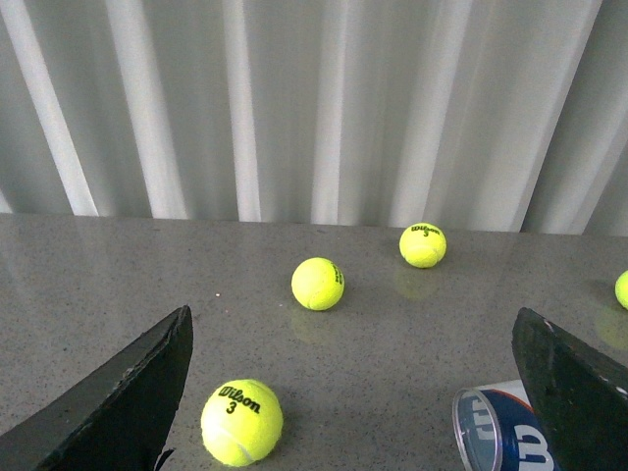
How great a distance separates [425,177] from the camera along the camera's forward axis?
654 mm

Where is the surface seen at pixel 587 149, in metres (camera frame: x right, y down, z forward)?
(0.448, -0.150, 0.634)

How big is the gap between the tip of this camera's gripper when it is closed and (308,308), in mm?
411

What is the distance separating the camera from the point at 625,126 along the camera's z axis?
60.1 centimetres

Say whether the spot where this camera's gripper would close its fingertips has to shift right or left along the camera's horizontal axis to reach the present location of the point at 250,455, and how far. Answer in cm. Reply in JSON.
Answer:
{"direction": "left", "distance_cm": 5.8}

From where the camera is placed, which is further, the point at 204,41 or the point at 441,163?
the point at 441,163

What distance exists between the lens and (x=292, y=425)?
367mm

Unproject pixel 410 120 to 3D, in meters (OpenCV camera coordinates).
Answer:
(0.154, -0.192, 0.619)

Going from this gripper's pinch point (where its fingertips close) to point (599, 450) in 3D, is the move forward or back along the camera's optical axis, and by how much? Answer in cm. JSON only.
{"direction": "back", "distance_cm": 2.8}

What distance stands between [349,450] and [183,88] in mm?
539

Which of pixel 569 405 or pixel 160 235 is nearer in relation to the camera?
pixel 569 405

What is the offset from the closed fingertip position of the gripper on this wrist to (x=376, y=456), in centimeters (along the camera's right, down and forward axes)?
(4.7, 17.0, 24.4)

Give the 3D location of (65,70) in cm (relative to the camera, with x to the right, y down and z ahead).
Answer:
(-36.0, -24.8, 56.2)

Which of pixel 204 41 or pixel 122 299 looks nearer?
pixel 122 299

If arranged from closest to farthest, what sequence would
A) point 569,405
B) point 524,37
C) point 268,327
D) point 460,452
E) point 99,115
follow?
point 569,405 → point 460,452 → point 268,327 → point 524,37 → point 99,115

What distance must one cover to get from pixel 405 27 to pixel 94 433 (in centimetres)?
61.2

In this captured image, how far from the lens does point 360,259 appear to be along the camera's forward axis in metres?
0.614

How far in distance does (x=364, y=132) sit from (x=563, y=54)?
29.8 cm

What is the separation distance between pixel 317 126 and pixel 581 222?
517 mm

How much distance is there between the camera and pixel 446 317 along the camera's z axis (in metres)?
0.510

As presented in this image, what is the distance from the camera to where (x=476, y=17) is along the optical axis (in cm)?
53.3

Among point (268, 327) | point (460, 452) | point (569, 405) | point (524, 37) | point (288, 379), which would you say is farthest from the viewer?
point (524, 37)

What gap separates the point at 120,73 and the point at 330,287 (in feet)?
1.464

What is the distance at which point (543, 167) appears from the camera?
2.187 ft

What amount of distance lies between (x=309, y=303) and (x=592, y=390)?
41.4 cm

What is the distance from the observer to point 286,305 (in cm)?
51.1

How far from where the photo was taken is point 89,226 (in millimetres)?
654
